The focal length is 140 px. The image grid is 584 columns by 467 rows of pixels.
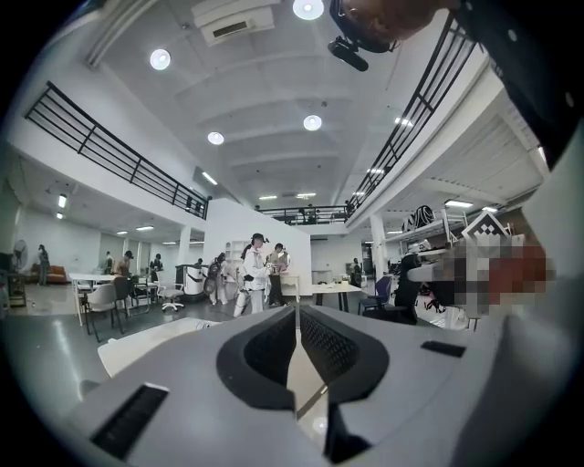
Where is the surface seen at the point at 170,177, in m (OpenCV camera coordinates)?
(-3.717, -1.779, 3.146)

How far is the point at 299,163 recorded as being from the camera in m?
5.767

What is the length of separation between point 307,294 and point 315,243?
2210 mm

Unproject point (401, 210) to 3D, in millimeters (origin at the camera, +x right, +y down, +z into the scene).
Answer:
(3542, -838, 3741)

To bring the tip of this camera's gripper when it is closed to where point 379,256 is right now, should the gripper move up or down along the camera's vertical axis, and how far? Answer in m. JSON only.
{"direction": "down", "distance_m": 0.481}

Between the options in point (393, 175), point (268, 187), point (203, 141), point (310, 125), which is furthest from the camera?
point (268, 187)

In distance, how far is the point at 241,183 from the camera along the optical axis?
7.112 m

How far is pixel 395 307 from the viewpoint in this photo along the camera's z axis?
3.502ft

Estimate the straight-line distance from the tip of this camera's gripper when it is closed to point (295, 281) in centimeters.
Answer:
401.8

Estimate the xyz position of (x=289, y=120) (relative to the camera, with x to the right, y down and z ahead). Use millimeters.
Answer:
(-109, -3888, 3825)

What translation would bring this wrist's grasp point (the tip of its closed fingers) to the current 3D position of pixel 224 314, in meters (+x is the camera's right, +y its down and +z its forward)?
(-1.524, 1.698, 2.528)

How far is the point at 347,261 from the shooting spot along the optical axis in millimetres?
5249

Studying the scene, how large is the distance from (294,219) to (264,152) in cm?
316.7

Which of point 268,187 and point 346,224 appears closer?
point 346,224

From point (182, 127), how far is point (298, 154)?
449.1cm

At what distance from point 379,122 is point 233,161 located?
6.066m

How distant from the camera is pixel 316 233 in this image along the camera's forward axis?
5.472m

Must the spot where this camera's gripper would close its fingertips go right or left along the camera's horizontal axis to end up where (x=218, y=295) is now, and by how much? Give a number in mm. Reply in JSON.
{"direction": "left", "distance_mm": 2208}

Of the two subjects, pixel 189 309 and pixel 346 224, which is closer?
pixel 189 309

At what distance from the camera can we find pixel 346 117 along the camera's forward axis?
3.414 m

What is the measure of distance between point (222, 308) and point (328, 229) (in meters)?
4.571

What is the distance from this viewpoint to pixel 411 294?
1.147 meters

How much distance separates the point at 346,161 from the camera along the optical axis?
532.6 centimetres

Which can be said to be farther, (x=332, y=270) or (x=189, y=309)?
(x=332, y=270)

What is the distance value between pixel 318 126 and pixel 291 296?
5.064 metres

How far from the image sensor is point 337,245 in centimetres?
544.1

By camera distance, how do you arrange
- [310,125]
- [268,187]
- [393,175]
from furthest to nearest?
1. [268,187]
2. [310,125]
3. [393,175]
